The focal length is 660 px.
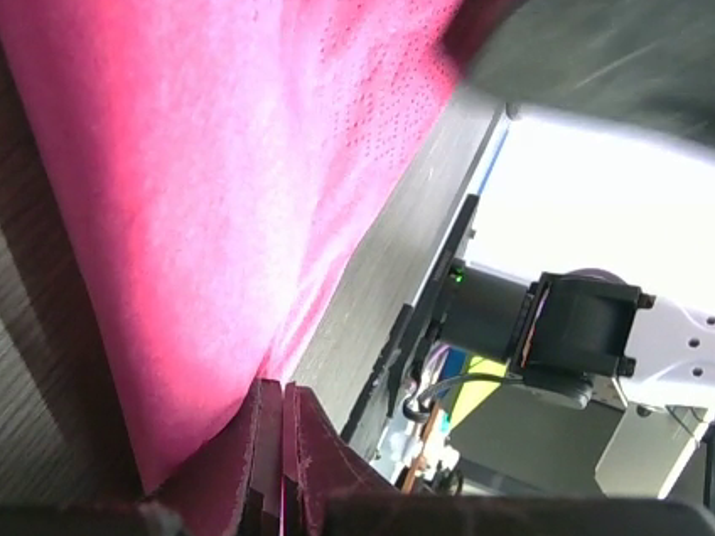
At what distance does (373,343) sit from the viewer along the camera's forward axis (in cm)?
33.3

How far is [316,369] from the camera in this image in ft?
0.74

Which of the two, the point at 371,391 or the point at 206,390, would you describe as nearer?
the point at 206,390

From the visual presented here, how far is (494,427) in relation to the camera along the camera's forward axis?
14.173ft

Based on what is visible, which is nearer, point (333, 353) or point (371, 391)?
point (333, 353)

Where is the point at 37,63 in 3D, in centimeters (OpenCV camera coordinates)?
(-2.8, -1.8, 5.6)

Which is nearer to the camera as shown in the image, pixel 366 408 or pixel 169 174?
pixel 169 174

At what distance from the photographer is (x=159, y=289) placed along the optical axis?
0.08 m

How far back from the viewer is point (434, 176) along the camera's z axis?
34.5 centimetres

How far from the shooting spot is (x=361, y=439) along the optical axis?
39.9 cm

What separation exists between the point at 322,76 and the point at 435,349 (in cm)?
41.5

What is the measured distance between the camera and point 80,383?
0.09 metres

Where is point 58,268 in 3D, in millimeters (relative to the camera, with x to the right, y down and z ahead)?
(-34, 0, 73)

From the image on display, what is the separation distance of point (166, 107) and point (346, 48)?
2.31 inches

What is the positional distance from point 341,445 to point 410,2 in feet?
0.29

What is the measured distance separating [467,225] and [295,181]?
0.43 metres

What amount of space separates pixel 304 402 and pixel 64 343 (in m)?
0.06

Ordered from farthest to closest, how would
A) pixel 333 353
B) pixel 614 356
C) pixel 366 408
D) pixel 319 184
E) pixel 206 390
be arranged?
1. pixel 614 356
2. pixel 366 408
3. pixel 333 353
4. pixel 319 184
5. pixel 206 390

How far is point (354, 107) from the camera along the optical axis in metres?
0.13

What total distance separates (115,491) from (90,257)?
5.2 centimetres

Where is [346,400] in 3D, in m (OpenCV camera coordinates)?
(-0.006, 0.064, 0.317)

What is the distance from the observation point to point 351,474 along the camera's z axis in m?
0.09

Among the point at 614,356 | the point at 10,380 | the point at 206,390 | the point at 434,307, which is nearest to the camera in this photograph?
the point at 10,380
